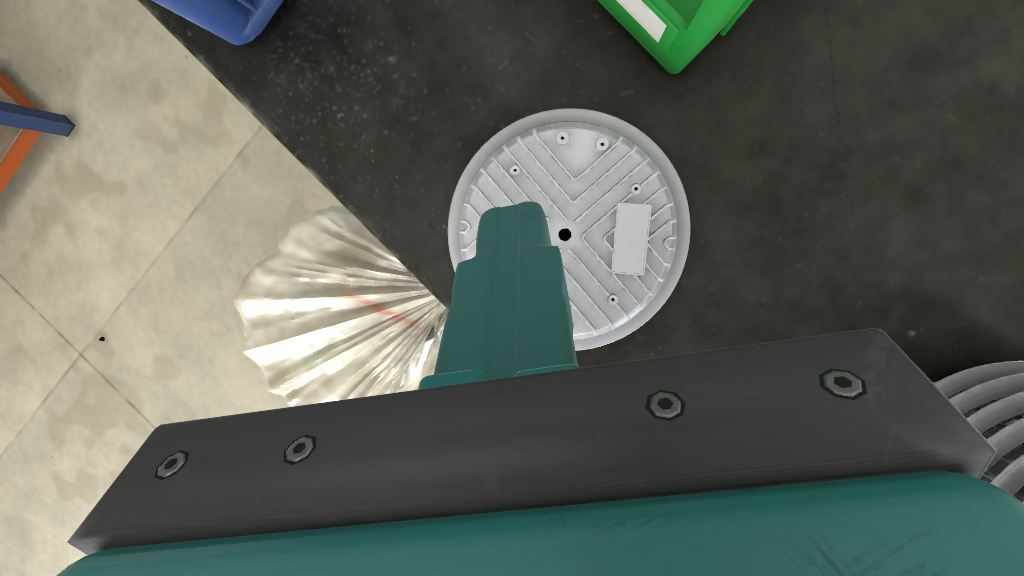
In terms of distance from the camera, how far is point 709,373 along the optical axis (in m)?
0.061

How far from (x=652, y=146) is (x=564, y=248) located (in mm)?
92

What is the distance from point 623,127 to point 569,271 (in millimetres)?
104

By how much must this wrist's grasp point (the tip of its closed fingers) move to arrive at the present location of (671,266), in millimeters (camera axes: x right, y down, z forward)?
(109, 4, 169)

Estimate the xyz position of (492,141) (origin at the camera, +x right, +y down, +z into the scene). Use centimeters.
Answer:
(-1.4, -10.3, 32.4)

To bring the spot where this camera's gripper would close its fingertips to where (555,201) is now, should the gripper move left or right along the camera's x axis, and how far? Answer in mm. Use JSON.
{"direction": "right", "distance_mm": 27}

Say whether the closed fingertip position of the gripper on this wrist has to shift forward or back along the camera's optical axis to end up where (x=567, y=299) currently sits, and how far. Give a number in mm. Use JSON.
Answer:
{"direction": "back", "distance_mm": 37}

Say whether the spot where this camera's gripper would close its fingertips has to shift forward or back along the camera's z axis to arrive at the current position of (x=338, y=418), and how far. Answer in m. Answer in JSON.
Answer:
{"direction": "back", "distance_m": 0.083}

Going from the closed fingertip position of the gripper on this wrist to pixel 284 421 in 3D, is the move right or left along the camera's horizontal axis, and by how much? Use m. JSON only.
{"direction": "left", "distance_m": 0.036}

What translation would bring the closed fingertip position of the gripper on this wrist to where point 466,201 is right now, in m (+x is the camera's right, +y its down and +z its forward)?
(-0.033, -0.042, 0.171)

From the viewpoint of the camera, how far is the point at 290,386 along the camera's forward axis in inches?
30.92

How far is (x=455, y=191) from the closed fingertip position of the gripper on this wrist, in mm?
192

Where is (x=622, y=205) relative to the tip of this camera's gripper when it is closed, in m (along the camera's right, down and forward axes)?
(0.069, -0.034, 0.144)

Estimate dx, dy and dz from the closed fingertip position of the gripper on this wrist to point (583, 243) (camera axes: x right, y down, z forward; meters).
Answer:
(0.045, -0.011, 0.152)

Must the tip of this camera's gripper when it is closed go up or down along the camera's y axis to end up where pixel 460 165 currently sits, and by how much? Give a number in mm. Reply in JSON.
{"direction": "up", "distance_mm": 69}

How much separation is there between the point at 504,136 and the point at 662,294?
0.512 ft

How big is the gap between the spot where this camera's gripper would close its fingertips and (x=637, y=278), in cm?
16.9

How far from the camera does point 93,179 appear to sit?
120.8cm

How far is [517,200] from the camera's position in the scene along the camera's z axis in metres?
0.305

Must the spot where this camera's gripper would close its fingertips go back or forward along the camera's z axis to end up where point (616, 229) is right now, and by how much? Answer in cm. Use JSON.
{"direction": "forward", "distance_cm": 14.6}
